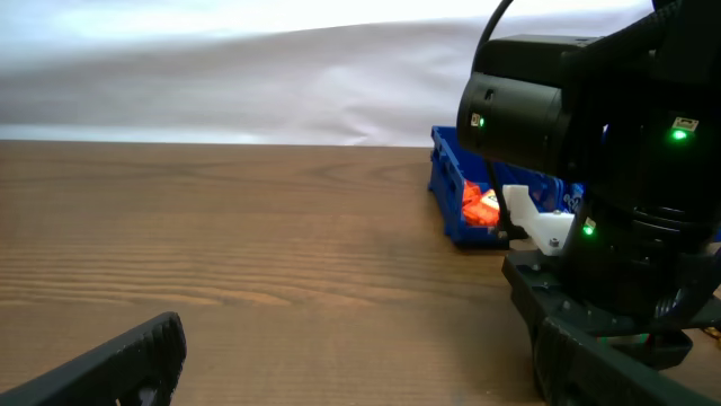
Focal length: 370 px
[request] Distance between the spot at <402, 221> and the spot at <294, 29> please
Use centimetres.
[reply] about 31.9 centimetres
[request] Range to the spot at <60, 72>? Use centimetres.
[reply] about 55.4 centimetres
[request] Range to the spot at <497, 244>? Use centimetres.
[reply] about 39.5 centimetres
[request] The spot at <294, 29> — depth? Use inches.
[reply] about 20.6 inches
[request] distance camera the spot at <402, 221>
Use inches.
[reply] about 17.2 inches
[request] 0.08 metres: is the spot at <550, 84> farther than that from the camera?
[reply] yes
